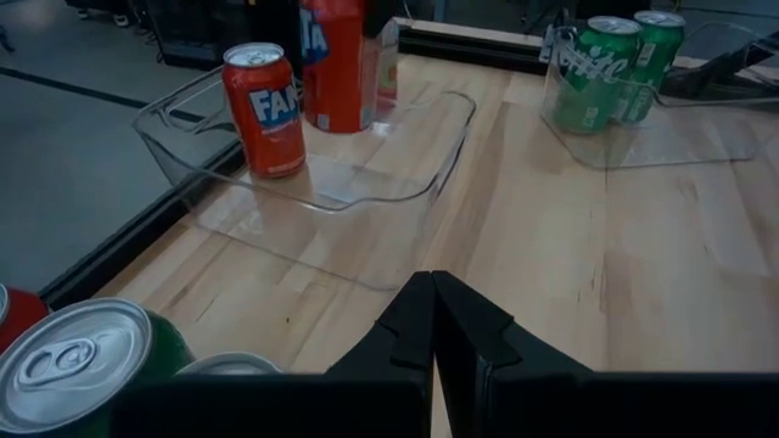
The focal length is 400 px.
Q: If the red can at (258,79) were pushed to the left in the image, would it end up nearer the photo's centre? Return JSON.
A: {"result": "no"}
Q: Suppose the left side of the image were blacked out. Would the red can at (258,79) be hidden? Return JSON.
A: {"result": "yes"}
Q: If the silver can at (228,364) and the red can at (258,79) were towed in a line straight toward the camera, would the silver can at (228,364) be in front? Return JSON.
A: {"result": "yes"}
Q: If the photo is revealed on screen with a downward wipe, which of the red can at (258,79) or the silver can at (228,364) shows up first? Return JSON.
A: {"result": "the red can"}
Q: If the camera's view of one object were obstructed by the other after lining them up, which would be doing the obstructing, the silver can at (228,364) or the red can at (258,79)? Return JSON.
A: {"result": "the silver can"}
